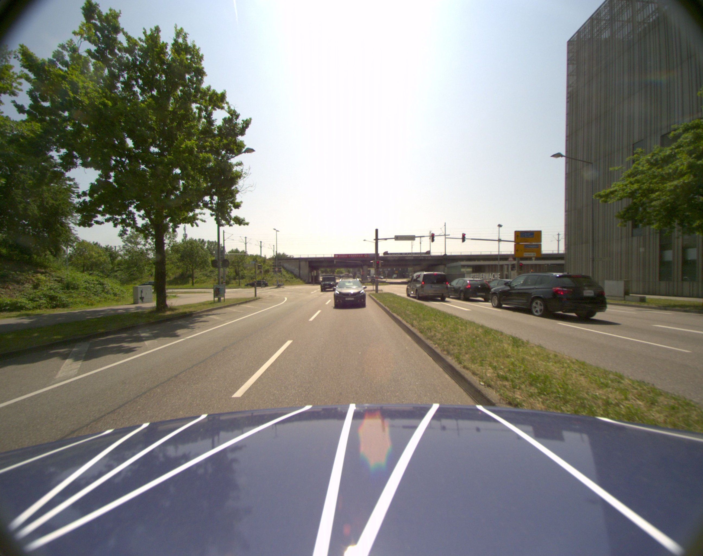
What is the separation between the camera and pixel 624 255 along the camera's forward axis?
2146 centimetres

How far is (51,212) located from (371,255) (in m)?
54.8

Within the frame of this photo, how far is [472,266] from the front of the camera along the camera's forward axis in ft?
199

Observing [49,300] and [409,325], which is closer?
[409,325]

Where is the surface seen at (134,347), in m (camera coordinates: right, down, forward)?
(-5.94, 1.80, 6.71)

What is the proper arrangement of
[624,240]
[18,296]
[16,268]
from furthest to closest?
[624,240]
[16,268]
[18,296]

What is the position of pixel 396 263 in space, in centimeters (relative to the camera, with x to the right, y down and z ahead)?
(1163, -469, 6647)

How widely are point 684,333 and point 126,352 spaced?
1532 centimetres

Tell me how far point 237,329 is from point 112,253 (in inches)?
3330

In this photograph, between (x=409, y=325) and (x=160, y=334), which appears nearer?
(x=409, y=325)

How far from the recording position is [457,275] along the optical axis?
182 feet

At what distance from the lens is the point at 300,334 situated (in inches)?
299

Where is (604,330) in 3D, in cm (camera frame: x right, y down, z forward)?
(758, 149, 743)

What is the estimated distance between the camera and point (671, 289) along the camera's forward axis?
1831 cm

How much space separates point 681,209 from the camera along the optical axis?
11.8 metres

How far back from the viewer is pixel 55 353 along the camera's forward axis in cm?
629

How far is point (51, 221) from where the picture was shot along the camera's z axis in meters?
16.0

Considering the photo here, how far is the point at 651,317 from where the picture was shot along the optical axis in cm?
1042

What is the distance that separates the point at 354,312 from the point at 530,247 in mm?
21279

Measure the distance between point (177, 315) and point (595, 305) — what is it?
16.7 metres

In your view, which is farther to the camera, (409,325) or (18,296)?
(18,296)

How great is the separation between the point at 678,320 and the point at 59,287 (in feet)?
101

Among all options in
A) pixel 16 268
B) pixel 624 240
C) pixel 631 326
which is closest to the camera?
pixel 631 326
